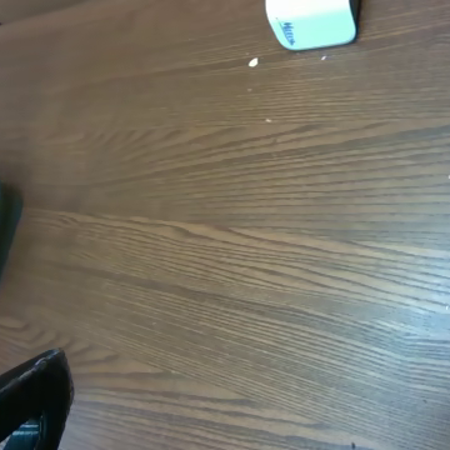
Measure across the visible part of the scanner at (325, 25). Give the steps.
Physical size: about 9.2 cm
Edge pixels: (270, 25), (358, 25)
Size in pixels = 358 - 270 = 88 px
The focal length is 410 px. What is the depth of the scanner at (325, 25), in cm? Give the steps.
Depth = focal length * physical size / size in pixels = 410 * 9.2 / 88 = 42.9 cm
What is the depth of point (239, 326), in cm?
41.1
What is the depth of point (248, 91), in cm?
48.2
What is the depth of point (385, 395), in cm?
33.4
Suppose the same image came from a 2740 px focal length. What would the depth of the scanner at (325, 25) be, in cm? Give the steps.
Depth = focal length * physical size / size in pixels = 2740 * 9.2 / 88 = 286.5 cm
